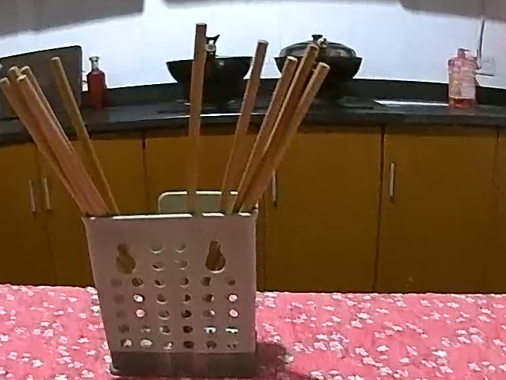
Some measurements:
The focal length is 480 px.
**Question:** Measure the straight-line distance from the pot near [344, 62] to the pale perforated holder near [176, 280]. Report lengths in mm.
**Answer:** About 1428 mm

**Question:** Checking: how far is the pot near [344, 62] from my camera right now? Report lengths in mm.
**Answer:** About 1549 mm

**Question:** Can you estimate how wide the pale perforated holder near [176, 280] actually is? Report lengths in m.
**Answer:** About 0.126 m

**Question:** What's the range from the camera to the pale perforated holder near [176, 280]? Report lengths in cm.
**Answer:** About 36.4 cm

